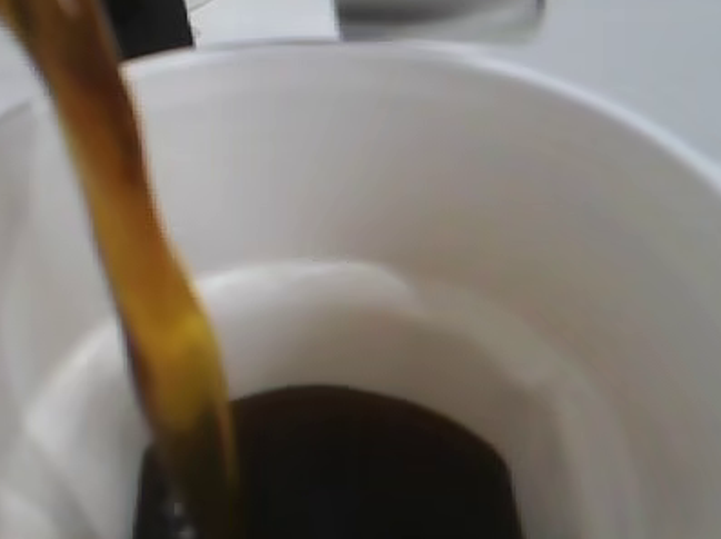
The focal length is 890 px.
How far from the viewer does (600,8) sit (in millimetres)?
315

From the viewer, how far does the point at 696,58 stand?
289 mm

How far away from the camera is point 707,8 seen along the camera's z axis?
0.313 m

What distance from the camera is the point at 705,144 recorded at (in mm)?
258

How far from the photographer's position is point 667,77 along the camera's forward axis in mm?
283

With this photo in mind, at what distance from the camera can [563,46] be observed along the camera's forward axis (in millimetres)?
299

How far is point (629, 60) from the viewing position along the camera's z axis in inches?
11.43

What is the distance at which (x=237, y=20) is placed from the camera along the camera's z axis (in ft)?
1.030

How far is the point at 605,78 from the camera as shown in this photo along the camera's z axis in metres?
0.283
